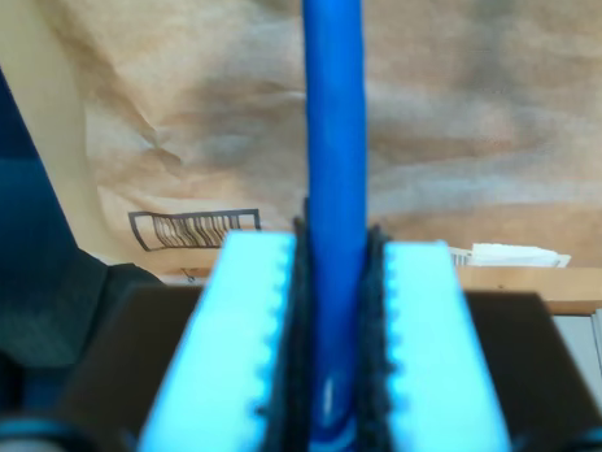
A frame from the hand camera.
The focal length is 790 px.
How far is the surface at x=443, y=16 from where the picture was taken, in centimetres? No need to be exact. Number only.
38
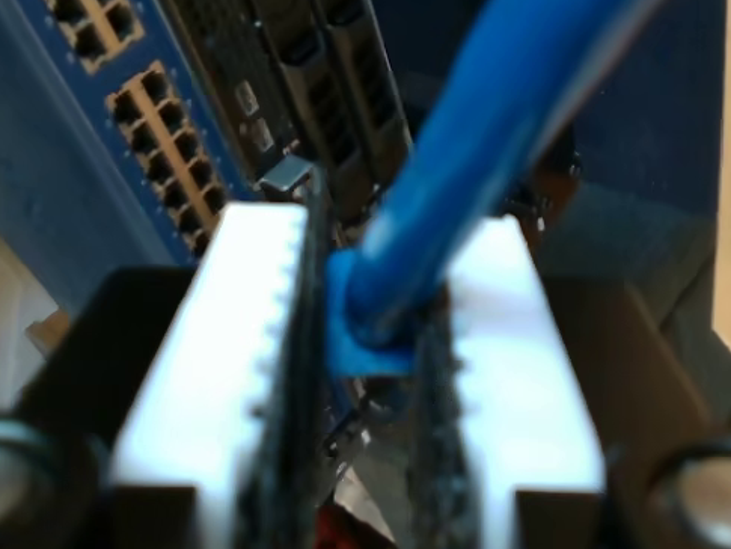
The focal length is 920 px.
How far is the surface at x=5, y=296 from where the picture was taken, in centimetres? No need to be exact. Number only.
386
